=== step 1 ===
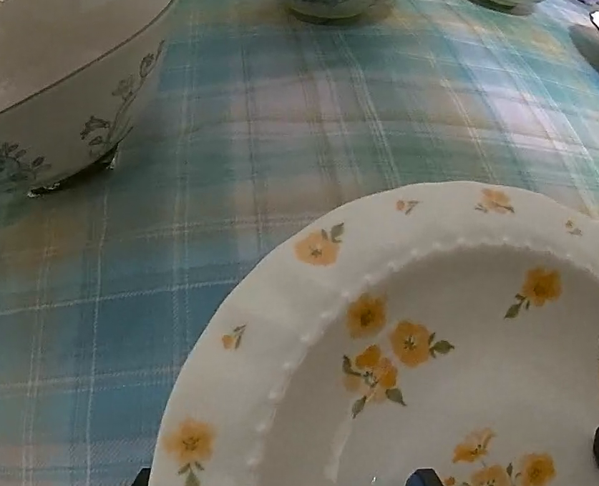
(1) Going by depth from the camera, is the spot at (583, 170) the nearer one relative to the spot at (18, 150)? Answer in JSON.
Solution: {"answer": false}
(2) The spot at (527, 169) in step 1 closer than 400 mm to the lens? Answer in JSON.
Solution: {"answer": true}
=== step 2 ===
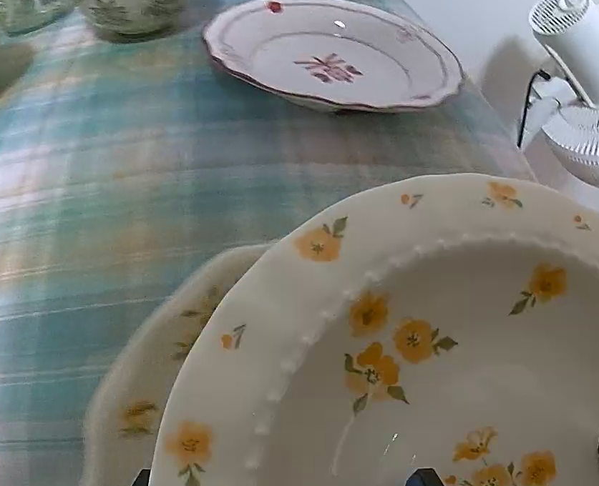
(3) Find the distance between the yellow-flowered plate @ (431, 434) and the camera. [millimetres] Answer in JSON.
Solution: {"answer_mm": 116}
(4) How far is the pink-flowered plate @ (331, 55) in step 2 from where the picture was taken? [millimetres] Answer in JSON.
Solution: {"answer_mm": 317}
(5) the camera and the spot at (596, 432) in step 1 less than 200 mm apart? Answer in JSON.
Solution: {"answer": true}
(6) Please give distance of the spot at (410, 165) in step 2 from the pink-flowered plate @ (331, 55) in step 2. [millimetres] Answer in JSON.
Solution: {"answer_mm": 123}
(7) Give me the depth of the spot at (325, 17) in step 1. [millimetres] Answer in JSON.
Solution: {"answer_mm": 250}
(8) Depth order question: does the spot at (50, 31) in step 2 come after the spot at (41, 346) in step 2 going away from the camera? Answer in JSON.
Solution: {"answer": true}
